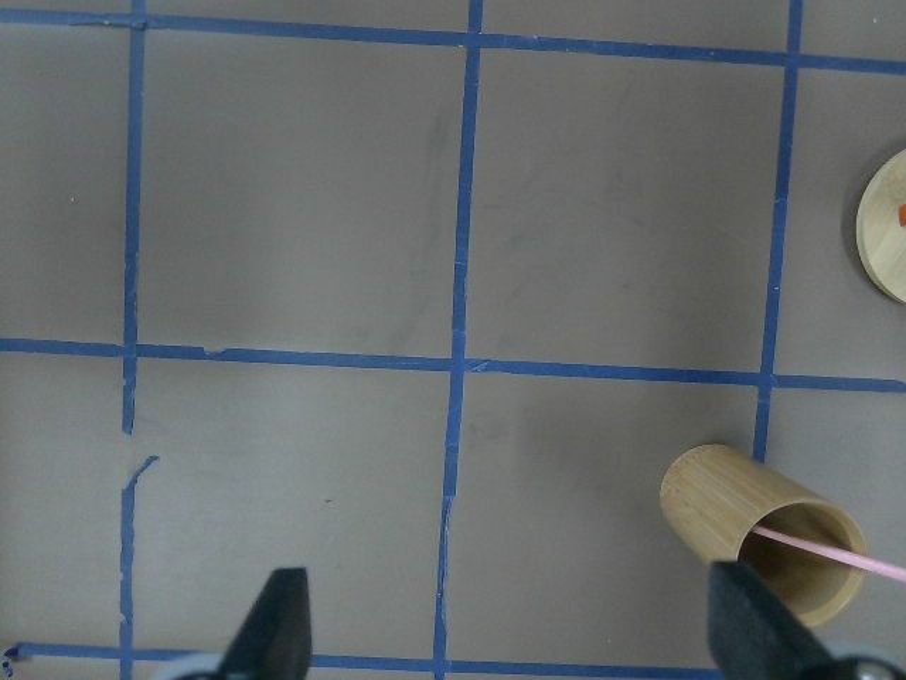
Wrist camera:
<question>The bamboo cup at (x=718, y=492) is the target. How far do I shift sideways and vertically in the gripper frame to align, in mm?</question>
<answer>161 millimetres to the right and 68 millimetres down.</answer>
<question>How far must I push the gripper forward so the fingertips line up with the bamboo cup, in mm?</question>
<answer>267 millimetres.</answer>
